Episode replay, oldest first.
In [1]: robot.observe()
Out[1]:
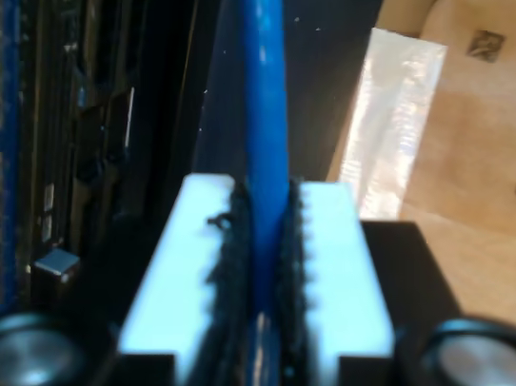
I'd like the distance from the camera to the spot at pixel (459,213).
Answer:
Approximately 43.0 cm.
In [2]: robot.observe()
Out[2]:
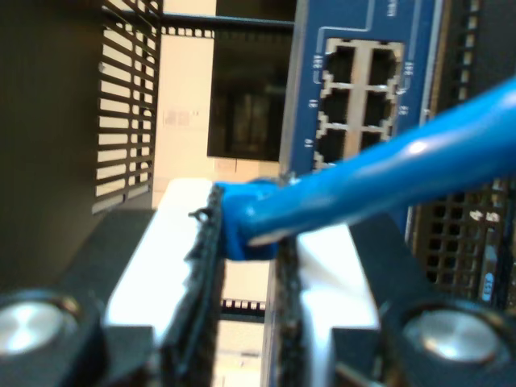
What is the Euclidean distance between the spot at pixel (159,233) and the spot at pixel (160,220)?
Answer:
Approximately 0.5 cm.
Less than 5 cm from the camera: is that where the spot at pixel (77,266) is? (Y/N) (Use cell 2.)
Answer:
N.
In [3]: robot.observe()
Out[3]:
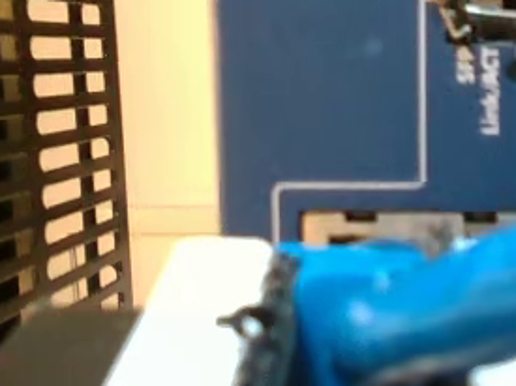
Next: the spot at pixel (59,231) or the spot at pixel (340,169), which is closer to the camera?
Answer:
The spot at pixel (340,169).
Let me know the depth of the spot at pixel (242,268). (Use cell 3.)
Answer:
Approximately 10.3 cm.
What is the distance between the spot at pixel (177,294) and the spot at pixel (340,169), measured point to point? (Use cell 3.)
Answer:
Approximately 3.8 cm.
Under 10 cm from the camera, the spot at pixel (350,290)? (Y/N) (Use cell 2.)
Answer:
Y.
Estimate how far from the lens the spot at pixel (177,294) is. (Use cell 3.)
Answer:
Approximately 9.9 cm.
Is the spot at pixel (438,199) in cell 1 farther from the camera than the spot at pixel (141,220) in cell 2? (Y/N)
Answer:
Y.
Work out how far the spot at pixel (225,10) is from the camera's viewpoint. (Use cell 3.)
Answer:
Approximately 13.2 cm.
